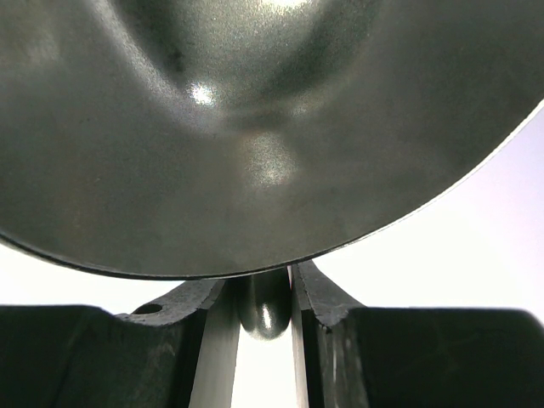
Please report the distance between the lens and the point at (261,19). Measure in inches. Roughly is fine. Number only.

4

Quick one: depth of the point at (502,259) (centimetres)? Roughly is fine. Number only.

36

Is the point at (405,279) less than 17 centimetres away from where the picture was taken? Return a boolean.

False

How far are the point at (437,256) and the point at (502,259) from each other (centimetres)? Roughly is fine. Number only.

7

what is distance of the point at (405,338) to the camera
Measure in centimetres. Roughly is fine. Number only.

3

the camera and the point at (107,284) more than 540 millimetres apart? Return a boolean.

False

